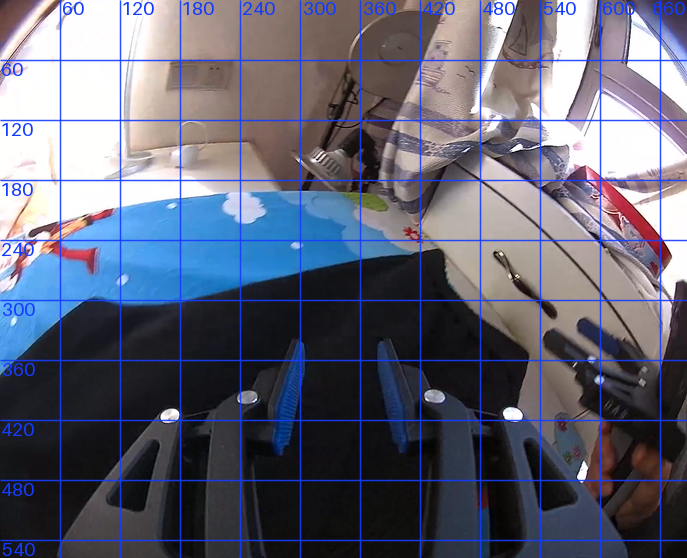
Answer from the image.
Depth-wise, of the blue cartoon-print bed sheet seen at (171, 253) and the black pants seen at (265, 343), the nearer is the black pants.
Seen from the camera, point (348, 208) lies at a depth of 417 mm.
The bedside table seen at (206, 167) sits 476 mm from the camera.
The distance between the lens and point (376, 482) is 136 mm.
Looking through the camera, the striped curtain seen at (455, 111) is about 317 mm away.
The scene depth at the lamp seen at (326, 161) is 506 mm.
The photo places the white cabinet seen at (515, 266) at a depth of 309 mm.
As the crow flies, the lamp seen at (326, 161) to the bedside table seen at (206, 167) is 259 mm.
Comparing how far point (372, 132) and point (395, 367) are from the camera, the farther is point (372, 132).
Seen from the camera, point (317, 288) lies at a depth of 223 mm.
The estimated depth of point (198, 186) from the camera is 412 mm.
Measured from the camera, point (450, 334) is 226 mm away.
